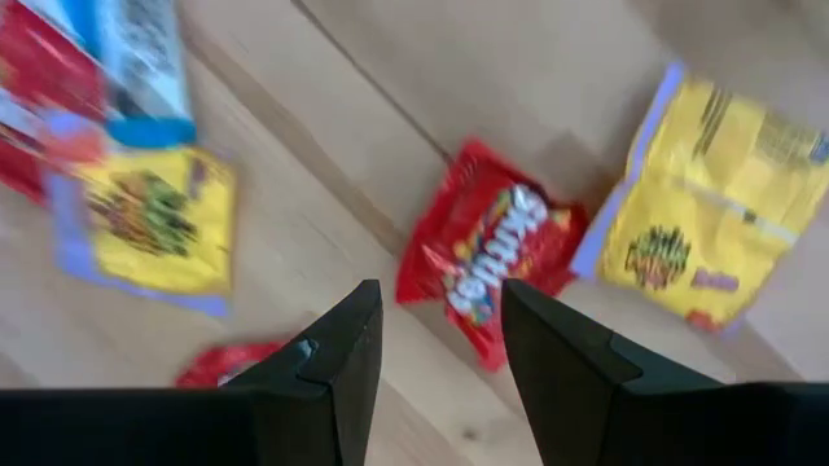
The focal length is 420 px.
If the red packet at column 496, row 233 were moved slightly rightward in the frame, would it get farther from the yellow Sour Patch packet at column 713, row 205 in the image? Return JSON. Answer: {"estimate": "no"}
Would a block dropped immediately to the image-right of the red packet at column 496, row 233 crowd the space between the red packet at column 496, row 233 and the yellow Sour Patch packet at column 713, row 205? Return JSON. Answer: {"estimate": "yes"}
